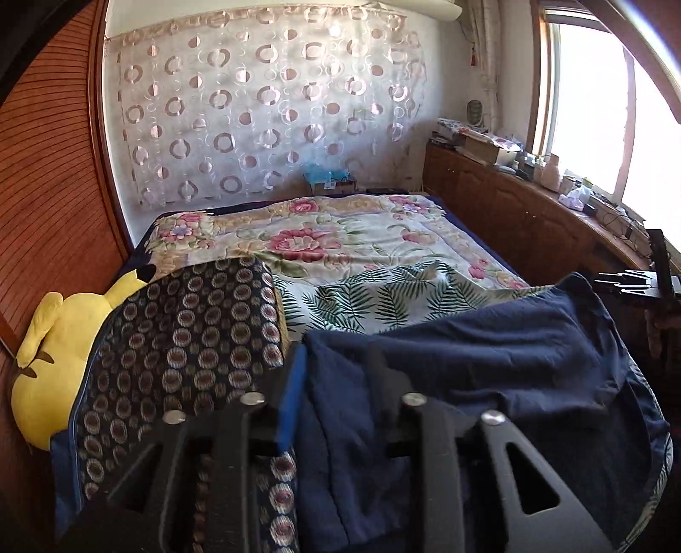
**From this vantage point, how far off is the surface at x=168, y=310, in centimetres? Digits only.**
17

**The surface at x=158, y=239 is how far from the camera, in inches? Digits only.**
34

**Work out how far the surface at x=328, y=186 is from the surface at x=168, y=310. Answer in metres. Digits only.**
1.62

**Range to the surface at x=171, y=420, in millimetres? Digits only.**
63

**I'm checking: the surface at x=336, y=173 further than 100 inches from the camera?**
No

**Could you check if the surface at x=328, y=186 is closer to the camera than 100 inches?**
Yes

